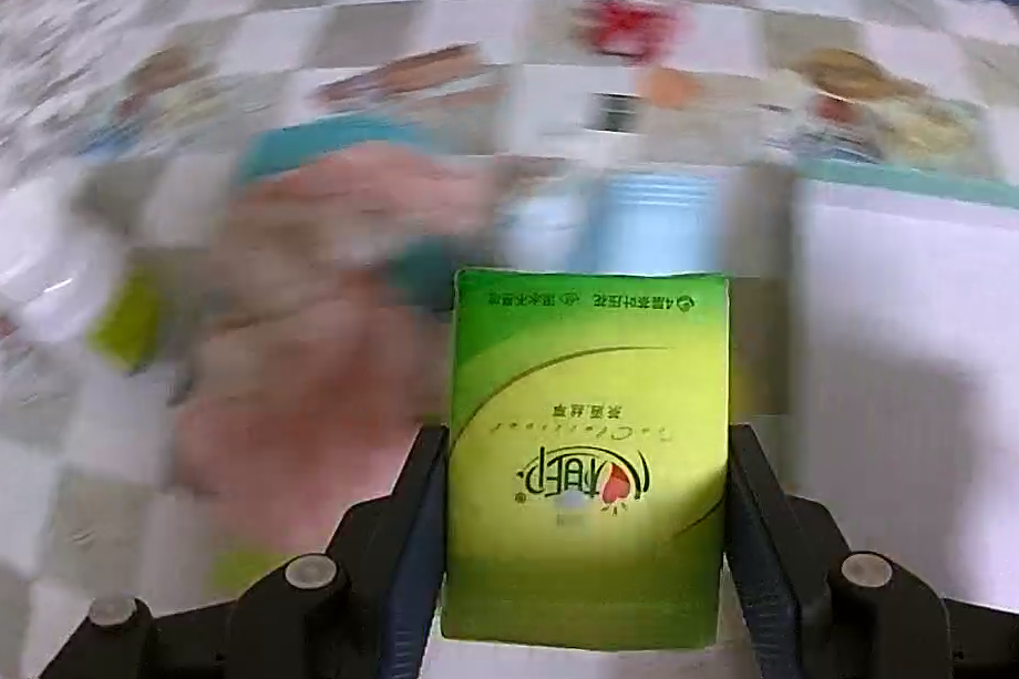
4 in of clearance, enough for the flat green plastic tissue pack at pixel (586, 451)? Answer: yes
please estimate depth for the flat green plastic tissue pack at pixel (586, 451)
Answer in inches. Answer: Looks like 4.1 in.
